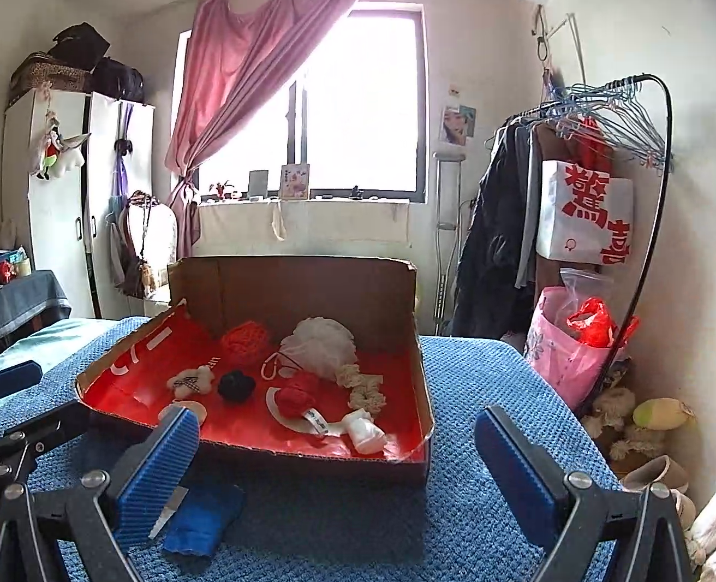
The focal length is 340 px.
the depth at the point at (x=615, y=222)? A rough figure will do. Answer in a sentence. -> The point at (x=615, y=222) sits 33 inches from the camera.
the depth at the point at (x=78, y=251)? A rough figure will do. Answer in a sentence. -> The point at (x=78, y=251) sits 53 inches from the camera.
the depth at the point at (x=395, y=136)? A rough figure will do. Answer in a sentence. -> The point at (x=395, y=136) sits 76 inches from the camera.
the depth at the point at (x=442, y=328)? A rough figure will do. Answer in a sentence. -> The point at (x=442, y=328) sits 80 inches from the camera.
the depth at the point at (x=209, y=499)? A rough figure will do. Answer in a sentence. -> The point at (x=209, y=499) sits 8 inches from the camera.
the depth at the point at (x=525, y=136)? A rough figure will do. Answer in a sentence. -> The point at (x=525, y=136) sits 40 inches from the camera.
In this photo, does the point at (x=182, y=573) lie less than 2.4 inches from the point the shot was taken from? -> no
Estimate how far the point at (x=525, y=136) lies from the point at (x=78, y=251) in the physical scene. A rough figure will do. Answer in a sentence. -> The straight-line distance between the point at (x=78, y=251) and the point at (x=525, y=136) is 85 inches.
